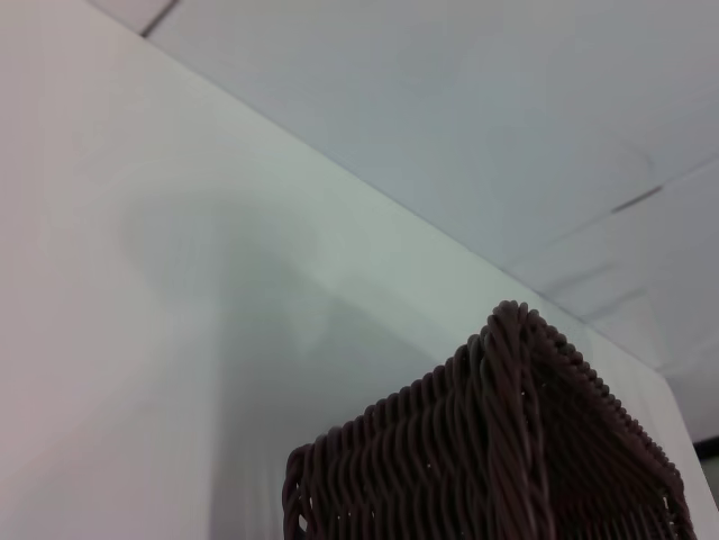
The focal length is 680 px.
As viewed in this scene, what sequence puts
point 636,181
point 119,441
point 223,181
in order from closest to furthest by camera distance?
point 119,441, point 223,181, point 636,181

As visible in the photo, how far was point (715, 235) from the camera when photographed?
641 mm

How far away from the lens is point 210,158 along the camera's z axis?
0.419 m

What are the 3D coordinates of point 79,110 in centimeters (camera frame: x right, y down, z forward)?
(-14.1, -8.4, 35.7)

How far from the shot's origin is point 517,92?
494mm

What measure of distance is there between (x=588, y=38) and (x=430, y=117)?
117 millimetres

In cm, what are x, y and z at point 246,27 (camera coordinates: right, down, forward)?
(-6.8, -15.7, 44.2)

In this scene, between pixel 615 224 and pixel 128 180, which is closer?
pixel 128 180

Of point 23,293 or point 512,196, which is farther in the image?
point 512,196

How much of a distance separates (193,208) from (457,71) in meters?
0.214

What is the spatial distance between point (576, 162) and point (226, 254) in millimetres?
314

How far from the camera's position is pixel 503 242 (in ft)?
2.076

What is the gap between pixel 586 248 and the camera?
645mm

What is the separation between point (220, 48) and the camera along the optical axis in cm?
45.4

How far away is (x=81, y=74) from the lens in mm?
371

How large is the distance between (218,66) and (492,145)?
0.215 metres

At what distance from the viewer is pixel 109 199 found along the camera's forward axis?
0.341 m

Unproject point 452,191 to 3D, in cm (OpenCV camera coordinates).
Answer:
(8.4, -6.8, 57.5)

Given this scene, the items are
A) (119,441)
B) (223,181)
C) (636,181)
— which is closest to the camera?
(119,441)

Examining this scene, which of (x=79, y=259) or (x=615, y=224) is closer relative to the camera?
(x=79, y=259)

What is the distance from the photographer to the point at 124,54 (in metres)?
0.407

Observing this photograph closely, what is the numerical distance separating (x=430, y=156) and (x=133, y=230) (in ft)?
0.892

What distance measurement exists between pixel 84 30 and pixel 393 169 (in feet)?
0.817
